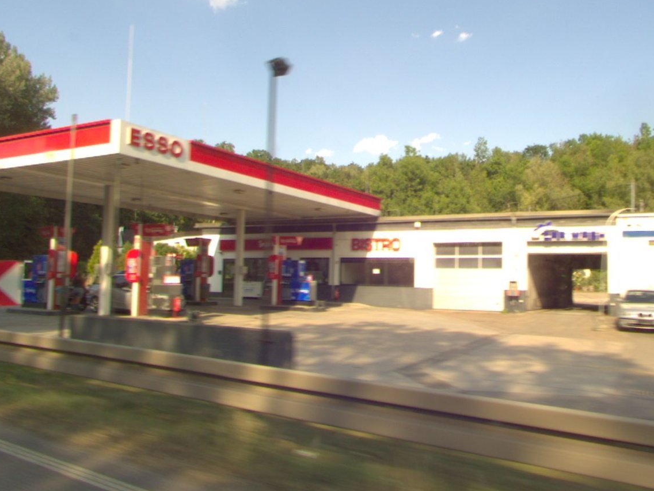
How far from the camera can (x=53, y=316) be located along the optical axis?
21355 millimetres

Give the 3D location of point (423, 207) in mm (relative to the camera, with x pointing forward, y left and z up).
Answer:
(69609, -12136, 4502)

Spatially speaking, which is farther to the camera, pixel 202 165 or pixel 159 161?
pixel 202 165

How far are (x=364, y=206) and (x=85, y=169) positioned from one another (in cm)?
1246

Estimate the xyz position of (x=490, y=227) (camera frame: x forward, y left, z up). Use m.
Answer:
(25.63, -7.61, 0.78)

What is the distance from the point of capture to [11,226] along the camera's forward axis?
77928 millimetres

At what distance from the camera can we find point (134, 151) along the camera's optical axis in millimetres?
16622

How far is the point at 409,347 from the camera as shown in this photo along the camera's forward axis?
14770 mm

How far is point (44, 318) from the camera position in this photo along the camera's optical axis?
66.7 feet

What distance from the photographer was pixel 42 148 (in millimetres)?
18131

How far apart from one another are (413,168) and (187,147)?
182 feet

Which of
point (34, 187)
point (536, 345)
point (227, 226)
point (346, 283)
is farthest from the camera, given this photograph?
point (227, 226)

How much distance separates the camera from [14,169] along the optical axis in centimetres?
2044

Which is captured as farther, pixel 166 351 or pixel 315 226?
pixel 315 226

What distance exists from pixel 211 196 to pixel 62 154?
790cm

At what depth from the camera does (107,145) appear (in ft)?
54.2

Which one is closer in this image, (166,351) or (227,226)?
(166,351)

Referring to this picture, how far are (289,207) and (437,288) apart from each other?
811cm

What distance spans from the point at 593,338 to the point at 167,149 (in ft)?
46.7

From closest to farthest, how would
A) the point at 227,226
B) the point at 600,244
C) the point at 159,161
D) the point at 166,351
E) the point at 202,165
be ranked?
the point at 166,351 < the point at 159,161 < the point at 202,165 < the point at 600,244 < the point at 227,226

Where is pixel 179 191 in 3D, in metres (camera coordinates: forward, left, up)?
(23.91, 5.87, 2.11)

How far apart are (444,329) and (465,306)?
25.7 ft

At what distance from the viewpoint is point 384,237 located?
2875 centimetres
